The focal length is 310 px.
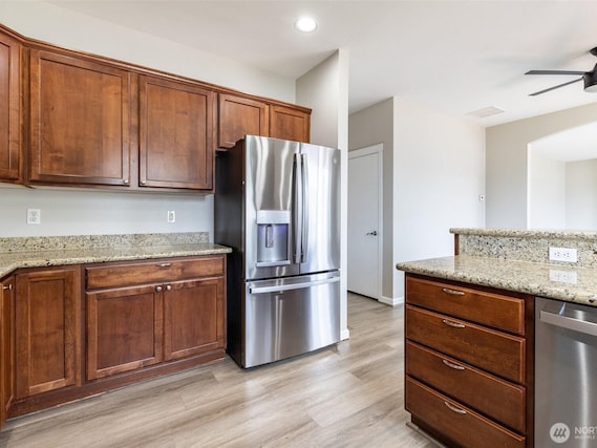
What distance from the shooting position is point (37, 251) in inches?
90.8

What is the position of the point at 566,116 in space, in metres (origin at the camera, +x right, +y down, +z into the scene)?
(4.00, -1.60, 4.39)

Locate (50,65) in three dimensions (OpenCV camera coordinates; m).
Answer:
(-1.66, -1.07, 2.12)

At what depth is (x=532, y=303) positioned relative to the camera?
1.16m

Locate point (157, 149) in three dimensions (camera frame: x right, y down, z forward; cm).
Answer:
(-112, -59, 248)

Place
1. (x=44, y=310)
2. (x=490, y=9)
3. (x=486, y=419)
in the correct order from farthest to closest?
(x=490, y=9), (x=44, y=310), (x=486, y=419)

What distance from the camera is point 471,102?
421cm

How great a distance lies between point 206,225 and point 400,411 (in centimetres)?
223

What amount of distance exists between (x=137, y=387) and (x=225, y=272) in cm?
98

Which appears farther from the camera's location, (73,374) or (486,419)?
(73,374)

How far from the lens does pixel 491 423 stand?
4.24 ft

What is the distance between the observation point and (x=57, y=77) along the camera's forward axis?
7.03 feet

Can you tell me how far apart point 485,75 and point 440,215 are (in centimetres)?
202

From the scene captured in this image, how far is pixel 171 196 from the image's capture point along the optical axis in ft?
9.35

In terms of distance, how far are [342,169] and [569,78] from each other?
10.0ft

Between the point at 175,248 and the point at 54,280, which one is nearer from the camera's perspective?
the point at 54,280

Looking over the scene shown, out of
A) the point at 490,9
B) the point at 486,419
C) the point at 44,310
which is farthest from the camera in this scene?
the point at 490,9

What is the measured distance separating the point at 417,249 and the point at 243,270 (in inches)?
115

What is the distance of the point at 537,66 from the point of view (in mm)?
3219

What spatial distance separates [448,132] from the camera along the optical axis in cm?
478

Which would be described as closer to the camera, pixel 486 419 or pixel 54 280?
pixel 486 419

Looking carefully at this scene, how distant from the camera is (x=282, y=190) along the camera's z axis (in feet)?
8.10

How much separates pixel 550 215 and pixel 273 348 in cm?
739
